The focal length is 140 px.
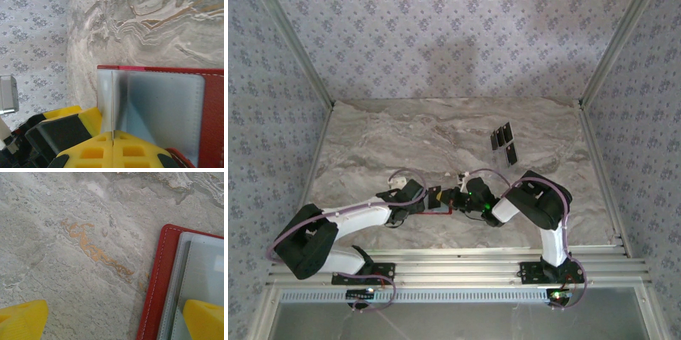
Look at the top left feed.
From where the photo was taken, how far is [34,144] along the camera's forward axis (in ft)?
0.40

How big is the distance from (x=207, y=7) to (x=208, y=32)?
1.2cm

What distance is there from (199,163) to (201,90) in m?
0.03

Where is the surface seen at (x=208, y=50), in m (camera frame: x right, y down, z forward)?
(0.045, -0.016, 0.067)

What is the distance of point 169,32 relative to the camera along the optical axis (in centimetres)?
8.9

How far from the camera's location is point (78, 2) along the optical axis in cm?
33.7

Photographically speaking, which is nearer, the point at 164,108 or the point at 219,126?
the point at 219,126

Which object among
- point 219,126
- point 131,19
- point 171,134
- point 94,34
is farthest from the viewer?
point 94,34

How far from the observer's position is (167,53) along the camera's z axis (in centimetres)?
9.0

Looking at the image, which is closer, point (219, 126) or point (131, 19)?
point (219, 126)

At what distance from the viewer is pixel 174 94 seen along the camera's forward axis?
77mm

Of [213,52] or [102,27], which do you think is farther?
[102,27]

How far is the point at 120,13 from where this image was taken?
5.76 inches

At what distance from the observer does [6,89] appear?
15.3 cm

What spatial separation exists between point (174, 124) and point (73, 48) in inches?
14.64

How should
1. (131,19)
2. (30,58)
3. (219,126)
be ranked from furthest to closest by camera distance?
(30,58) > (131,19) > (219,126)

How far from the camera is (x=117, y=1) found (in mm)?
152

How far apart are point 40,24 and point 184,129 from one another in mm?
611

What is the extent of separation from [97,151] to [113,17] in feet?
0.46

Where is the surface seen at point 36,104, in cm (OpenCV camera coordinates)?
(-30.1, 8.0, 56.4)

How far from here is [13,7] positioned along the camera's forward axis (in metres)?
0.50

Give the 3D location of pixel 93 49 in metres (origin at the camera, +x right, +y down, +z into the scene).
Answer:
(-0.029, -0.055, 0.230)

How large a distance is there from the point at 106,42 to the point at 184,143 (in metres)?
0.14
